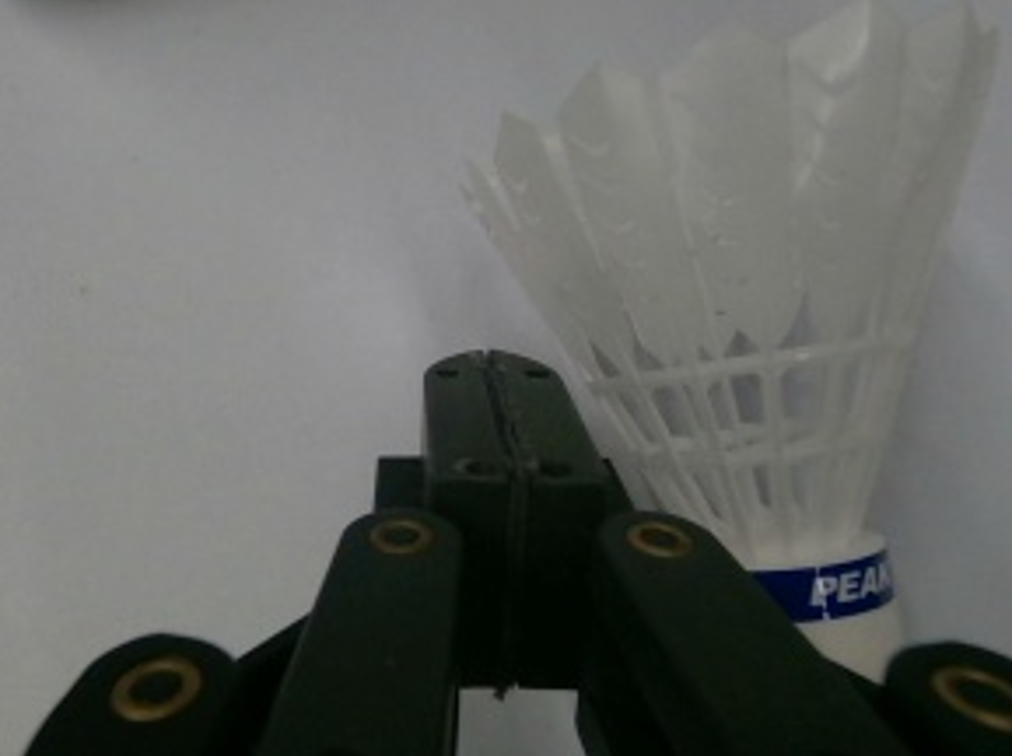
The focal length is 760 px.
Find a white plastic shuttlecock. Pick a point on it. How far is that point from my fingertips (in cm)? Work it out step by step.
Where the fingertips would meet: pixel (468, 401), depth ≈ 11.2 cm
White plastic shuttlecock: pixel (716, 215), depth ≈ 10.2 cm
Forward = object depth - fingertip depth = 10.2 - 11.2 = -1.0 cm
Right of the fingertips ≈ 3.2 cm
Down from the fingertips ≈ -2.6 cm
Straight-line distance = √(forward² + right² + down²) = √((-1.0)² + 3.2² + (-2.6)²) = 4.2 cm
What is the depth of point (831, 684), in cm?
5.3
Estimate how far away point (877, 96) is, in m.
0.11
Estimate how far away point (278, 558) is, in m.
0.12
